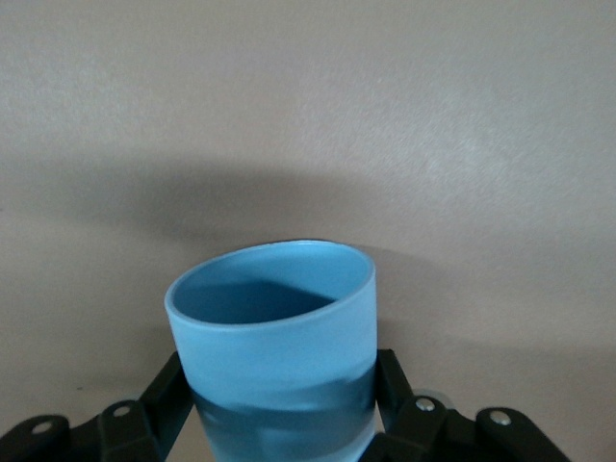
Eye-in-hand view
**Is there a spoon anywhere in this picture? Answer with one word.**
No

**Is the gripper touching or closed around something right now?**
Yes, its black fingers are on either side of a cup.

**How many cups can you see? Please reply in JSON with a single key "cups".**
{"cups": 1}

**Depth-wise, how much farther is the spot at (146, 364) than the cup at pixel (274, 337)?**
0.075 metres

